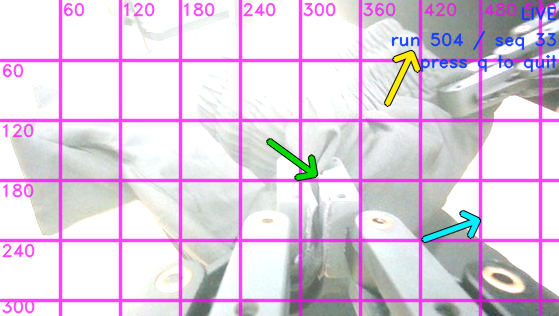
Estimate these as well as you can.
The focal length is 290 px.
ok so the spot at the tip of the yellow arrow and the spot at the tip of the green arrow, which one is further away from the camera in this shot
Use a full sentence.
Of the spot at the tip of the yellow arrow and the spot at the tip of the green arrow, the more distant from the viewpoint is the spot at the tip of the yellow arrow.
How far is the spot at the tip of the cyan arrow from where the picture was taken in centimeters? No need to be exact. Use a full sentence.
The distance between the lens and the spot at the tip of the cyan arrow is 26 cm.
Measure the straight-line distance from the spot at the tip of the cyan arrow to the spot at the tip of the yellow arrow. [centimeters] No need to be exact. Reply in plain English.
Straight-line distance, the spot at the tip of the cyan arrow to the spot at the tip of the yellow arrow: 19 cm.
